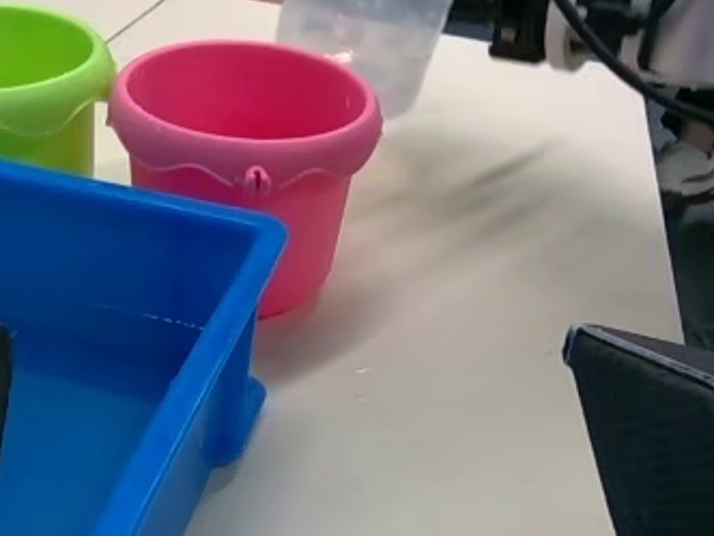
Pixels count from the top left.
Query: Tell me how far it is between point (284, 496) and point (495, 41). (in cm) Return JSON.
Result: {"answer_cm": 29.5}
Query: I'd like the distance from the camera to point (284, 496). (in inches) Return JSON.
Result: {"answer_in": 11.7}
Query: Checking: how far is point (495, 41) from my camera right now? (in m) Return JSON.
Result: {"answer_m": 0.482}
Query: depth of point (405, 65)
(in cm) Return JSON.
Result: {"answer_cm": 48.9}
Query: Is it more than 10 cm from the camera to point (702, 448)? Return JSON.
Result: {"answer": false}
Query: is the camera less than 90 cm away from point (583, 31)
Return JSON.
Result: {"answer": true}
